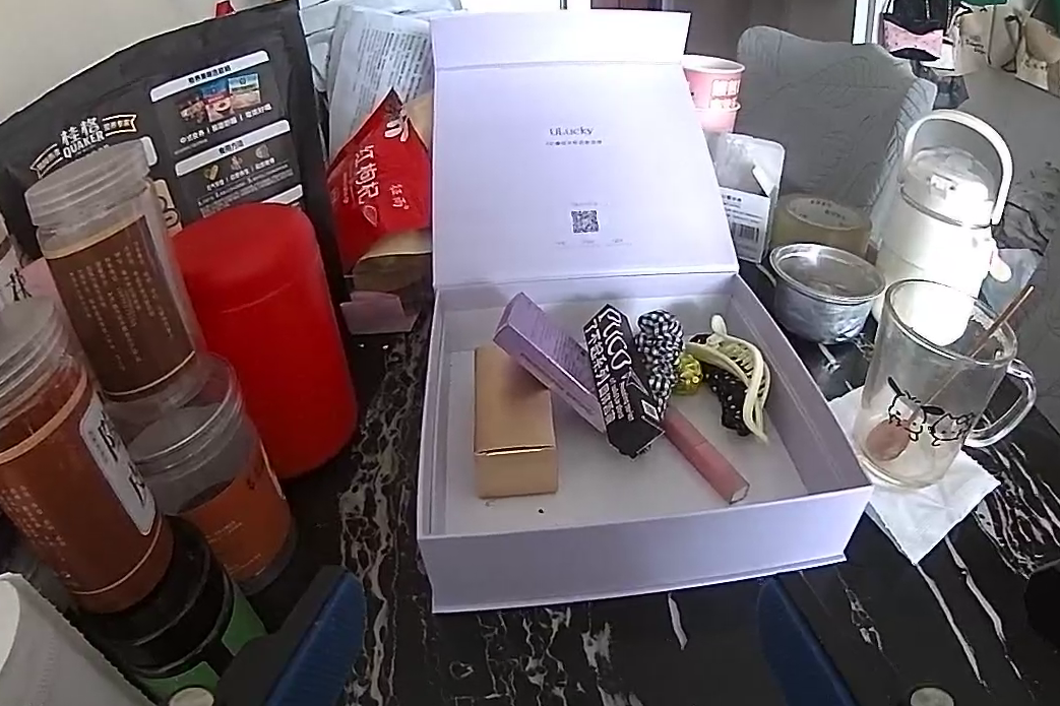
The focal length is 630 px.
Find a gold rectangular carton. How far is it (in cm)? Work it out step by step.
Pixel: (512, 432)
Edges: (473, 421), (552, 418)
Apparent size = √((552 − 473)² + (421 − 418)²) = 79 px
Physical size ≈ 4.3 cm
Distance from the camera = focal length × physical size ÷ apparent size = 630 × 4.3 ÷ 79 = 34.3 cm
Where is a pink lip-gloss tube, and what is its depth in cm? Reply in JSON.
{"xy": [705, 457], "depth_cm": 35.7}
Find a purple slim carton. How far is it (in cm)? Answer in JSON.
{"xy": [548, 356], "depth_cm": 35.5}
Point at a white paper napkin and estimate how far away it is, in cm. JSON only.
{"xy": [934, 503], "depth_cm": 33.5}
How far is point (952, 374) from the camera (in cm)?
28.0
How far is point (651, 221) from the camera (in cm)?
44.5
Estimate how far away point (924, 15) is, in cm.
142.6
